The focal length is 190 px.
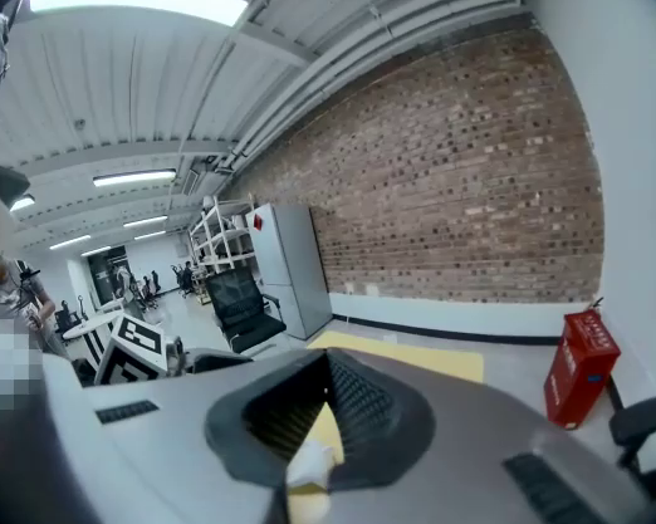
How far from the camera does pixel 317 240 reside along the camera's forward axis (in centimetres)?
218.5

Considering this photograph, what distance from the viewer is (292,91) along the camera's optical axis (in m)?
1.305

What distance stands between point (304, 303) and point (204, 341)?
1.670 meters

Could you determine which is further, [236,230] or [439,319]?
[236,230]

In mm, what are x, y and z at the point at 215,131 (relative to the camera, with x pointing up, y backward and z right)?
(1761, -2028, -1539)

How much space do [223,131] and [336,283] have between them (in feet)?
8.428

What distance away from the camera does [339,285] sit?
2.162 metres

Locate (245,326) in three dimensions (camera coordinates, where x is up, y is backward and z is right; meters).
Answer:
(-0.580, -1.592, -0.735)

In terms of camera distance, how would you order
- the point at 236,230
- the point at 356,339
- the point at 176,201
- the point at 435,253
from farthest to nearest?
the point at 176,201 → the point at 236,230 → the point at 435,253 → the point at 356,339

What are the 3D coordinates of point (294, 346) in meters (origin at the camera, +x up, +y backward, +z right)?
(-0.888, -1.904, -0.348)

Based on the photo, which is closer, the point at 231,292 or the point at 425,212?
the point at 425,212

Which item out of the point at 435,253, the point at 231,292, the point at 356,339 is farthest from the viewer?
the point at 231,292

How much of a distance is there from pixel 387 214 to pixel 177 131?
2715mm

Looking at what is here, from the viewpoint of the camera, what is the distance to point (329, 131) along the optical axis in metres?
1.654

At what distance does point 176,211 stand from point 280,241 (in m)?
4.421

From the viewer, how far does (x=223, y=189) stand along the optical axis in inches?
137.60

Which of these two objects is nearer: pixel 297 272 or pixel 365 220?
pixel 365 220

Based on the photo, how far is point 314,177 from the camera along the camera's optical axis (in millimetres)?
1946

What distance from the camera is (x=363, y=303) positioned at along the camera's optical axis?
78.93 inches

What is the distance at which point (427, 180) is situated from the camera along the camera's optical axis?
4.180 feet

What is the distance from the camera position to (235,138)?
238.6 centimetres

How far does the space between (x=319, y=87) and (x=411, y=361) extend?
207.2cm

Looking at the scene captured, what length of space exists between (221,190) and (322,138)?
281.9 centimetres
